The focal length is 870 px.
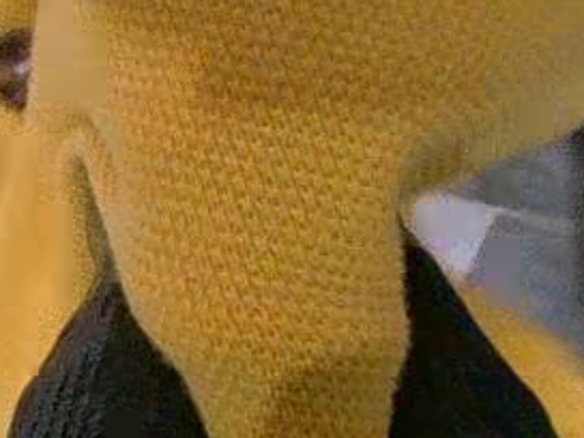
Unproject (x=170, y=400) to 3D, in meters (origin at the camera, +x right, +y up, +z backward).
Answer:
(-0.008, -0.013, -0.060)

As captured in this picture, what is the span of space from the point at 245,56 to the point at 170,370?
23mm

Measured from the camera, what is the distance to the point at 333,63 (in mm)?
60

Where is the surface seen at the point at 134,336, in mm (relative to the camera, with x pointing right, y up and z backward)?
(-12, -9, -63)

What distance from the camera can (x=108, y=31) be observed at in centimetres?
6.3

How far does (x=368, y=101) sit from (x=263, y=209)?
1.1cm

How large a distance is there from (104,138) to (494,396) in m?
0.034

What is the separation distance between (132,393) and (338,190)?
20mm

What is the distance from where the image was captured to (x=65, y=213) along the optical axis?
0.087 metres

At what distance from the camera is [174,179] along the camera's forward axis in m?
0.061

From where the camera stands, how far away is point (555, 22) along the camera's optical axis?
71mm

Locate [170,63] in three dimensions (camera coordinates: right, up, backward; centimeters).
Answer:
(-0.9, 1.1, -6.1)

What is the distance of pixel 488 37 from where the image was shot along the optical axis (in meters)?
0.067

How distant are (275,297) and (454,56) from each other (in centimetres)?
2.2

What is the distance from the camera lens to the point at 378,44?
0.061 meters

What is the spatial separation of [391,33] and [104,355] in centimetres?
3.1

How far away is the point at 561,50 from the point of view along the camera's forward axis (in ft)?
0.240

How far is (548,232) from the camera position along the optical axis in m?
0.929
